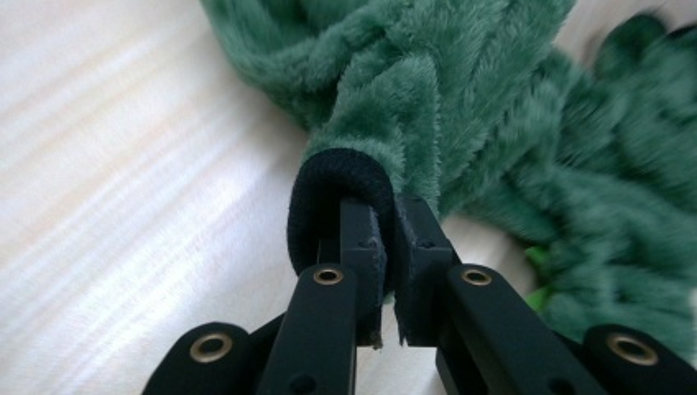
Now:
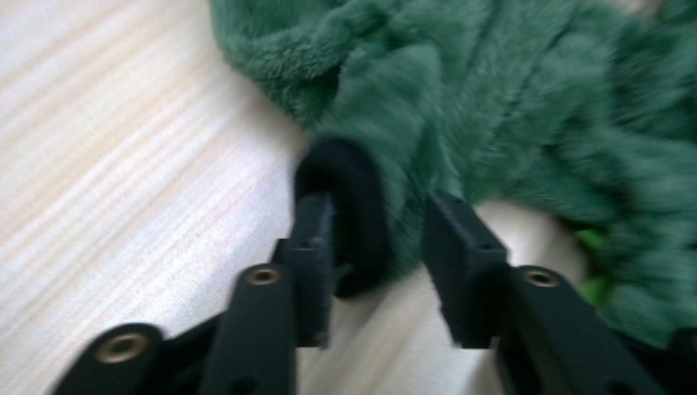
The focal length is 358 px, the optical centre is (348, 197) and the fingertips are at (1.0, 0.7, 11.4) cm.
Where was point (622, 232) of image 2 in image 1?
[559, 250]
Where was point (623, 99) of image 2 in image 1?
[567, 139]
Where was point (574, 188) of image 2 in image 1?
[524, 211]
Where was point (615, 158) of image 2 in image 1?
[557, 188]
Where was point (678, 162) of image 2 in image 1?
[603, 192]
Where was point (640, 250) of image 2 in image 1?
[572, 265]
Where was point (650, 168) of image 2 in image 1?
[582, 197]
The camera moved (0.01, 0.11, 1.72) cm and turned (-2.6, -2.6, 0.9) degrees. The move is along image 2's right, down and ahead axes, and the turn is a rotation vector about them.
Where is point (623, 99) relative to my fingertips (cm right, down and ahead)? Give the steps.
Match in image 1: (567, 139)
Lens distortion: small
With the camera's turn undone = (567, 139) rotated by (2.6, 2.6, -0.9) degrees = (591, 116)
Disparity in x = 591 - 623 = -32 px
Pixels from centre = 591 - 348 = 243 px
Depth = (focal length × move right - pixels from centre × move ahead) / disparity = (358 × 0.01 - 243 × 1.72) / (-32) = (3.58 - 417.96) / (-32) = -414.38 / (-32) = 12.9 cm
Right of the camera = (x - centre x) × depth / focal length = (623 - 348) × 12.9 / 358 = 9.9 cm
Down from the camera = (y - centre y) × depth / focal length = (99 - 197) × 12.9 / 358 = -3.5 cm
Offset = (right, down, depth) - fingertips = (9.9, -3.5, 12.9) - (1.0, 0.7, 11.4) = (8.9, -4.2, 1.5) cm
Would closing now pinch that exact spot? no
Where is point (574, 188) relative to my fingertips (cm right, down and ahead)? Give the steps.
Match in image 1: (524, 211)
Lens distortion: small
With the camera's turn undone = (524, 211) rotated by (2.6, 2.6, -0.9) degrees = (545, 192)
Disparity in x = 545 - 574 = -29 px
Pixels from centre = 545 - 348 = 197 px
Depth = (focal length × move right - pixels from centre × move ahead) / disparity = (358 × 0.01 - 197 × 1.72) / (-29) = (3.58 - 338.84) / (-29) = -335.26 / (-29) = 11.6 cm
Right of the camera = (x - centre x) × depth / focal length = (574 - 348) × 11.6 / 358 = 7.3 cm
Down from the camera = (y - centre y) × depth / focal length = (188 - 197) × 11.6 / 358 = -0.3 cm
Offset = (right, down, depth) - fingertips = (7.3, -0.3, 11.6) - (1.0, 0.7, 11.4) = (6.3, -1.0, 0.2) cm
Would closing now pinch that exact spot? no
